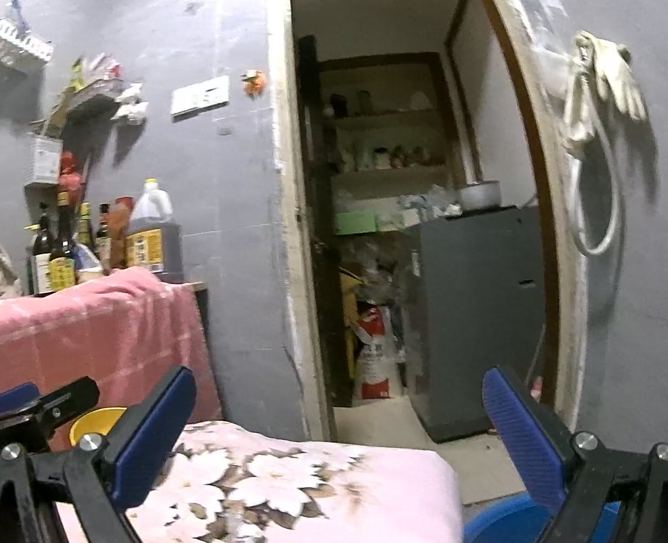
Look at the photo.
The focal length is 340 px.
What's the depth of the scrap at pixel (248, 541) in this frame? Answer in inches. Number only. 9.2
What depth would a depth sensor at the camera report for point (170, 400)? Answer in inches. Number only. 3.6
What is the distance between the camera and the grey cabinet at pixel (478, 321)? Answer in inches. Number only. 43.2
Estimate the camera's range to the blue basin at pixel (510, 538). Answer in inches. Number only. 12.5
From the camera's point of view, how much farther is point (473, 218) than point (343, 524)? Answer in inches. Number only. 32.7
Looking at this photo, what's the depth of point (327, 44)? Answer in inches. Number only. 70.9
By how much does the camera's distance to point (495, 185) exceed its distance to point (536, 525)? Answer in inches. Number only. 35.3
